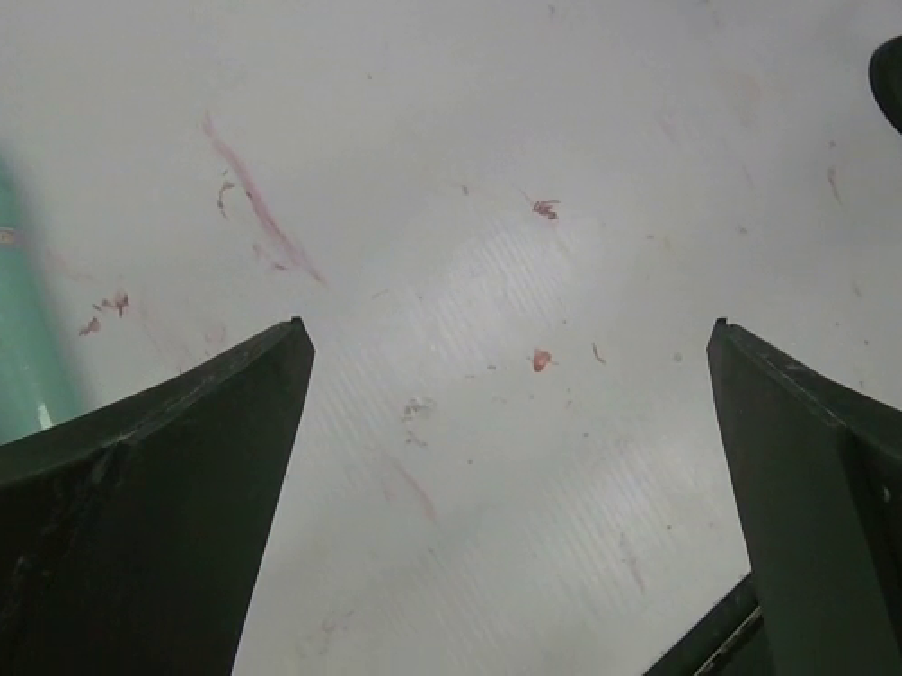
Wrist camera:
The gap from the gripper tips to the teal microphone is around 23.9 centimetres.
